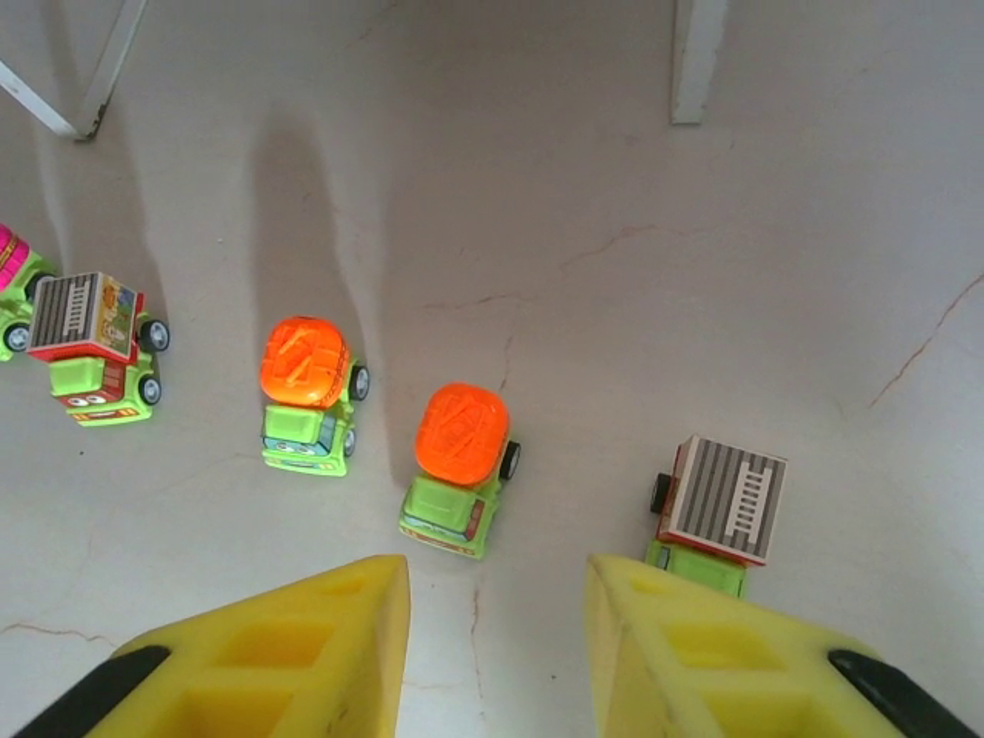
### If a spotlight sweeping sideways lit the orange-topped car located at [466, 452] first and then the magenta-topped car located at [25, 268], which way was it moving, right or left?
left

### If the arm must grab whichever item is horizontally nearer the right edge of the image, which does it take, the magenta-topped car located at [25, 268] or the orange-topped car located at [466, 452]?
the orange-topped car

